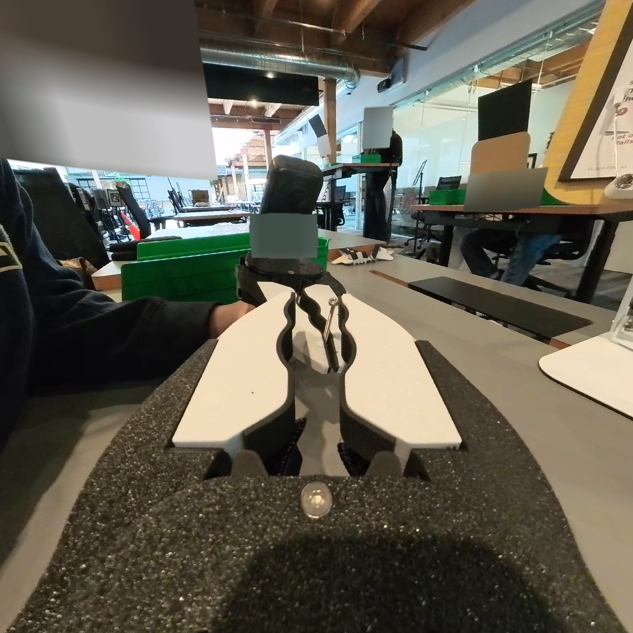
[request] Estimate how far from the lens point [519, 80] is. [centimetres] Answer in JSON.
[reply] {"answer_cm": 389.2}
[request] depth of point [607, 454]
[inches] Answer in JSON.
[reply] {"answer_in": 7.0}
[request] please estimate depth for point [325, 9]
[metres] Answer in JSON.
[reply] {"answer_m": 3.921}
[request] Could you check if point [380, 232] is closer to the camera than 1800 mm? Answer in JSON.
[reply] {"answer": false}
